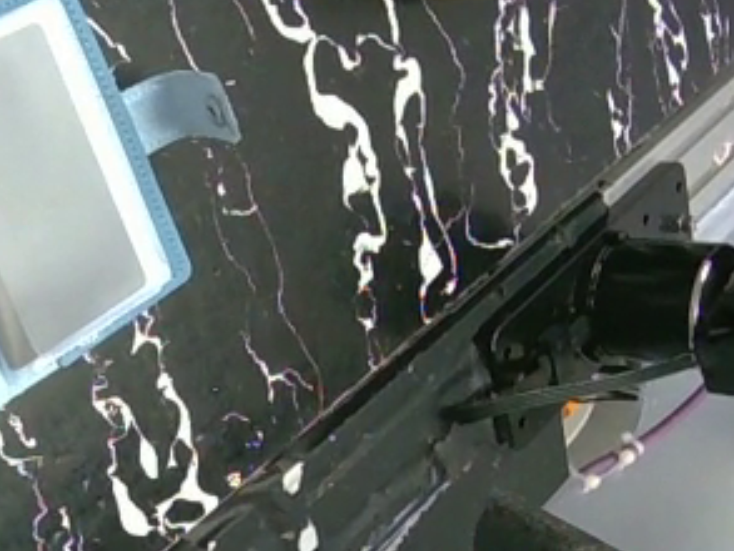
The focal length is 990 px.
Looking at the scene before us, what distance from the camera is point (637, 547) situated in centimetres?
62.2

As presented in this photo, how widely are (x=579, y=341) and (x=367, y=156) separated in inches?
7.04

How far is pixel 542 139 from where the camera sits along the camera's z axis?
496 millimetres

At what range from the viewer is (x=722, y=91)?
0.645 metres

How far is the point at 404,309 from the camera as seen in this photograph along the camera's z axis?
426 mm

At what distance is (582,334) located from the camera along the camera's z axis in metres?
0.518

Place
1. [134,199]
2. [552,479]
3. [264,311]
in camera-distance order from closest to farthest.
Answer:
[134,199], [264,311], [552,479]

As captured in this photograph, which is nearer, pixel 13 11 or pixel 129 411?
pixel 13 11

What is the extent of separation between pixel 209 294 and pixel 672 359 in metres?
0.248

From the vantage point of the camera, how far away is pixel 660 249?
505 millimetres

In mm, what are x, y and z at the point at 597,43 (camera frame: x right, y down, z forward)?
(111, -114, 527)

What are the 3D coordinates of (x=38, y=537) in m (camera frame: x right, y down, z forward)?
(-0.102, 0.082, 0.292)

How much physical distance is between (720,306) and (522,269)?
87 millimetres

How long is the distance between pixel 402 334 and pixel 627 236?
0.168 metres

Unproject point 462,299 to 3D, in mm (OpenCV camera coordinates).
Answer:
(42, 11, 459)

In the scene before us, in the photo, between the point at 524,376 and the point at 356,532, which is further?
the point at 524,376

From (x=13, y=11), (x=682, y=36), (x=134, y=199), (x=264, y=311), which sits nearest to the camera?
(x=13, y=11)

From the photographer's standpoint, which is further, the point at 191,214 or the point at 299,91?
the point at 299,91

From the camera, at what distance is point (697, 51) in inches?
24.08

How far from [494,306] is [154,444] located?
0.204 meters

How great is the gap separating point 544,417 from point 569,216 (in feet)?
0.333

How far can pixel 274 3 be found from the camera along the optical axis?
1.163ft

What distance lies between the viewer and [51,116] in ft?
0.898
